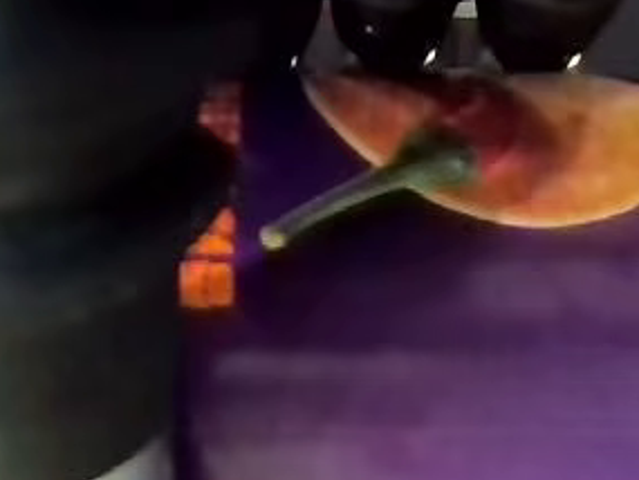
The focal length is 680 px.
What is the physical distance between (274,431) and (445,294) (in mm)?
26

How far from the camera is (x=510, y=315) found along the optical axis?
81mm

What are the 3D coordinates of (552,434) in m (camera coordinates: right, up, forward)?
(0.027, -0.023, 0.080)

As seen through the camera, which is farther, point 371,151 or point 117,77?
point 371,151

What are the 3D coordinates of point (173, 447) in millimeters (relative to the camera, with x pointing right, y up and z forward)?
(-17, -25, 77)

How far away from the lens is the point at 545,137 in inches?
3.50

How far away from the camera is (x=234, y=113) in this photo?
0.088 metres

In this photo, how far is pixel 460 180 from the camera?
0.278ft

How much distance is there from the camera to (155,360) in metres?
0.062

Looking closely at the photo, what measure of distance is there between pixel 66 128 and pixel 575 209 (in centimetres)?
6.1

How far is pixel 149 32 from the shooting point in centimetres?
5.0

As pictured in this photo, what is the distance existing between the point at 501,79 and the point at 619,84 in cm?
1.6

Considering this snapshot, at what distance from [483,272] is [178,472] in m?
0.043

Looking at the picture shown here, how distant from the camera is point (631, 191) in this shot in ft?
0.284

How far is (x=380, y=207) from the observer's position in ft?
0.271

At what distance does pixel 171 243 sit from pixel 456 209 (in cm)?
4.0

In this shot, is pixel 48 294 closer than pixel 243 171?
Yes

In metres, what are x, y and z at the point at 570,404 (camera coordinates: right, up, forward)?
(0.029, -0.020, 0.080)

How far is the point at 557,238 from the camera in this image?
0.083 meters

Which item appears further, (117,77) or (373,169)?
(373,169)

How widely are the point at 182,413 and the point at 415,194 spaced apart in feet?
0.125
